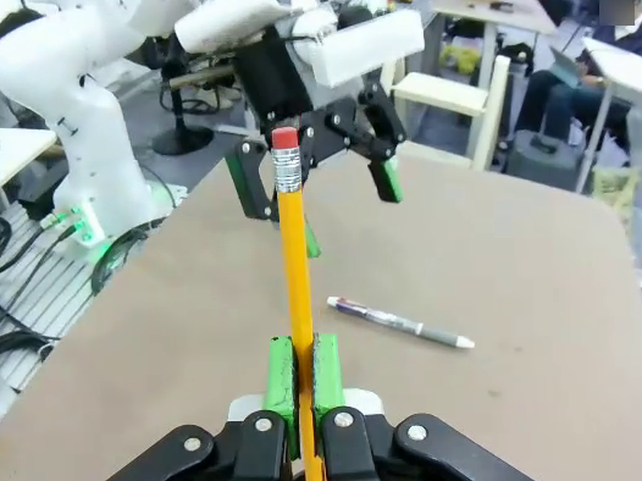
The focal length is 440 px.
distance camera the white pen
I need it in centimetres. 39.4 centimeters
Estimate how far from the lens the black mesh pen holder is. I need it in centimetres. not in the image
The surface at (319, 294) — depth, in centimetres? 43.1 centimeters
